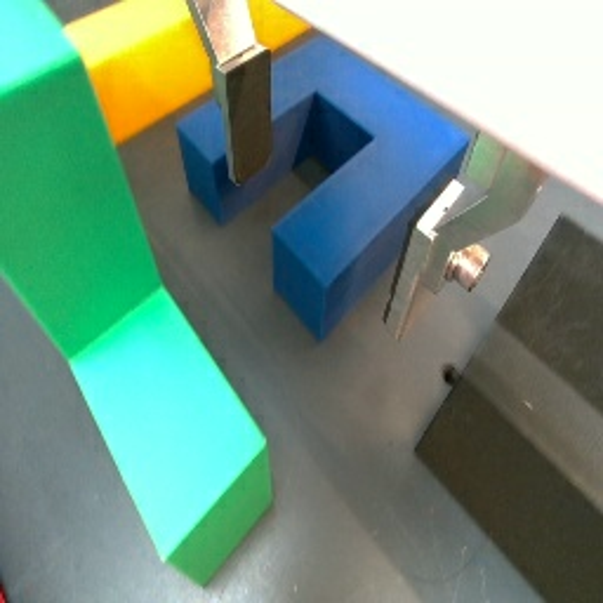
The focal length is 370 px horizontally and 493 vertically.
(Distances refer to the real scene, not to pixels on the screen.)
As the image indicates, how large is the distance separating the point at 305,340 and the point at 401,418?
4.5cm

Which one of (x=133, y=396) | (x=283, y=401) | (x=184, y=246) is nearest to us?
(x=133, y=396)

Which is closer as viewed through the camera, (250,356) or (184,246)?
(250,356)

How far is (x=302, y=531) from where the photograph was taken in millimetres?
125

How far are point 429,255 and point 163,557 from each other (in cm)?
9.4

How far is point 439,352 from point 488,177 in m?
0.073

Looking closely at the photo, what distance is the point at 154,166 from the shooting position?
0.206 meters

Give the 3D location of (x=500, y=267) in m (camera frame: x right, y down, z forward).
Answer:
(0.100, -0.013, 0.178)

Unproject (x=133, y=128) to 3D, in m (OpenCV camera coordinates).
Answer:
(-0.095, -0.078, 0.216)

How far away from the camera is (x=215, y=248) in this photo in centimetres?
18.0

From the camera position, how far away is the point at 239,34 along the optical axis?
0.151m

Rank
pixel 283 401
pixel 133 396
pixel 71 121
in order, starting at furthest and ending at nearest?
pixel 283 401 → pixel 133 396 → pixel 71 121

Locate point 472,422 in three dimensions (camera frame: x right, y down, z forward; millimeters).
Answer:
(51, 25, 104)

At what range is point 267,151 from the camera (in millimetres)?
183

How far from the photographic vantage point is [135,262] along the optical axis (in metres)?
0.101

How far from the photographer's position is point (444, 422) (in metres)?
0.115

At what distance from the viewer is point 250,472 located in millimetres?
94

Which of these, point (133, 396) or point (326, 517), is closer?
point (133, 396)

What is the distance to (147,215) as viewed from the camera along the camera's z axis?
0.620 feet

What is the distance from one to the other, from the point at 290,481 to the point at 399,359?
0.059 metres

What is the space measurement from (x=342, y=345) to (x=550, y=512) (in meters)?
0.082

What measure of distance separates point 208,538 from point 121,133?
7.26 inches

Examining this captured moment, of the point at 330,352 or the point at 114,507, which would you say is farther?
the point at 330,352
